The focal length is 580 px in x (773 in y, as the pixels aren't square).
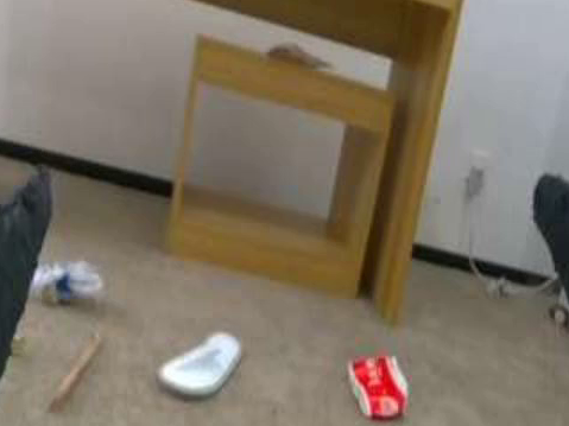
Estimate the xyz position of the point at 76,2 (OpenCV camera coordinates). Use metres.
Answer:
(-0.755, -0.570, 1.989)

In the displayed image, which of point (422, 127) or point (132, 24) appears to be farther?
point (132, 24)

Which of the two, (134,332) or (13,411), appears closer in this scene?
(13,411)

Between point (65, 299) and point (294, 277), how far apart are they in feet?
2.317

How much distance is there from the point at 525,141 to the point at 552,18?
369mm

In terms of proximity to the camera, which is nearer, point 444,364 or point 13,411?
point 13,411

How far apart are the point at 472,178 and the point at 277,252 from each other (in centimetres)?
100.9

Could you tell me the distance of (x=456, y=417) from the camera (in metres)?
1.318

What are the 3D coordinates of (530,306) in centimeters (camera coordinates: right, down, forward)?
(92.1, 26.5, 223.2)

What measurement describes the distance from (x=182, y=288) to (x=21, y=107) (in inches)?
38.20

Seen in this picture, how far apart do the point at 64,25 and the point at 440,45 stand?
1298 millimetres

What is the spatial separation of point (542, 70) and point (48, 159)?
1.919m

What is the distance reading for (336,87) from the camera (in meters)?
1.646

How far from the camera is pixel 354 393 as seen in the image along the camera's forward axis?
1.260 meters

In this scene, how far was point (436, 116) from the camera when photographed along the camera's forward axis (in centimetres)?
159.1

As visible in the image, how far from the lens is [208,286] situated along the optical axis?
153.1 centimetres

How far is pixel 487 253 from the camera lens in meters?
2.405

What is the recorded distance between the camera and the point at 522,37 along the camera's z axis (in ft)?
7.420

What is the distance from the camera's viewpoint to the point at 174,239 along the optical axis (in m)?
1.648

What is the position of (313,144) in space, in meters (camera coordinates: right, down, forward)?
(0.101, -0.200, 2.208)

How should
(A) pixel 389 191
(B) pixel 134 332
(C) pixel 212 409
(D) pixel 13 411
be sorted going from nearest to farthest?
(D) pixel 13 411 < (C) pixel 212 409 < (B) pixel 134 332 < (A) pixel 389 191

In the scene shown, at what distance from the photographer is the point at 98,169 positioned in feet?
6.831

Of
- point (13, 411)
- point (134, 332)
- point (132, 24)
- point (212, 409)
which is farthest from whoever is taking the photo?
point (132, 24)
